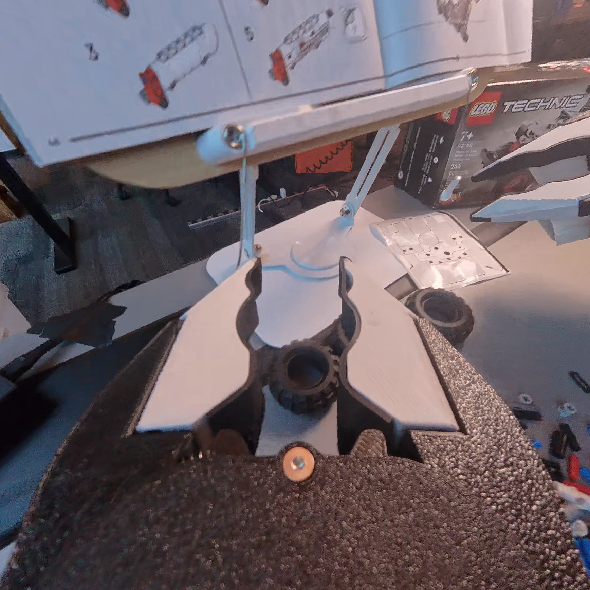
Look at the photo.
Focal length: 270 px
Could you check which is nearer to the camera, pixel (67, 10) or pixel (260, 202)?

pixel (67, 10)

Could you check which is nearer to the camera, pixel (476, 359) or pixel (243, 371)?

pixel (243, 371)

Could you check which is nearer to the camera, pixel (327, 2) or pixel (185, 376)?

pixel (185, 376)

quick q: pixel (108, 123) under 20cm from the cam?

yep

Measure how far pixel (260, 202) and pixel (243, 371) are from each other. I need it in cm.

around 175.1cm

